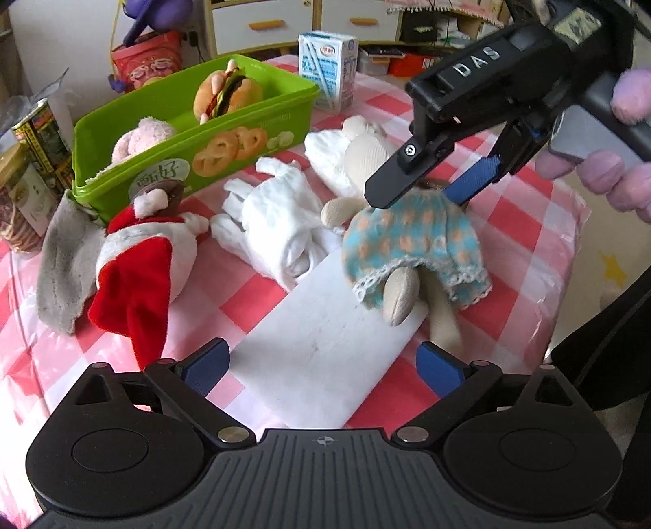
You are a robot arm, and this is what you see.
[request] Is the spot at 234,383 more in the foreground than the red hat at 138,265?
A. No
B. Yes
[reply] A
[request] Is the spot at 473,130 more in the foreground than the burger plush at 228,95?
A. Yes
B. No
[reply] A
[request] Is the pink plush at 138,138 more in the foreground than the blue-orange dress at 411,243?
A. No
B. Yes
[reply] A
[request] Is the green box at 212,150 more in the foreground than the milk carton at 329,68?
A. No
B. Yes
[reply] B
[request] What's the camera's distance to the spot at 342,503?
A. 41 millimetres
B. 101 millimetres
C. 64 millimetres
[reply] A
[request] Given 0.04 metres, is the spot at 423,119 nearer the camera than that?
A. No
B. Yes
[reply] A
